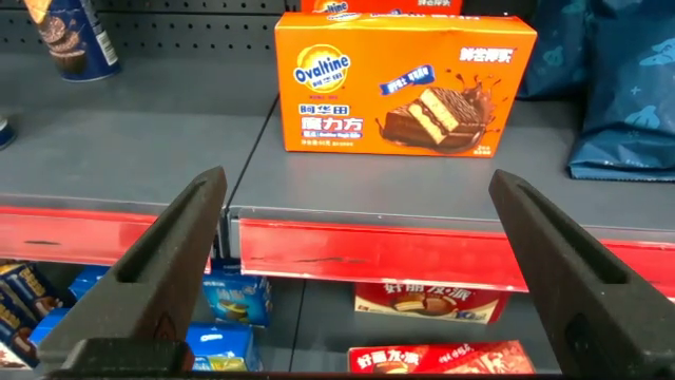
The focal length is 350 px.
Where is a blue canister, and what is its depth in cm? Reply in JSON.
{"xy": [71, 31], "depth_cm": 36.9}
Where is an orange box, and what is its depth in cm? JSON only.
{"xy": [399, 82], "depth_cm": 26.2}
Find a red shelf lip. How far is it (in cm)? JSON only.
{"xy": [308, 249], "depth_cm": 24.4}
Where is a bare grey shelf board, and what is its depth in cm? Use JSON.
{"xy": [339, 328], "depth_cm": 63.0}
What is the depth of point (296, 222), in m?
0.241
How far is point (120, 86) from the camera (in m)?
0.399
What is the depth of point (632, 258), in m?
0.232
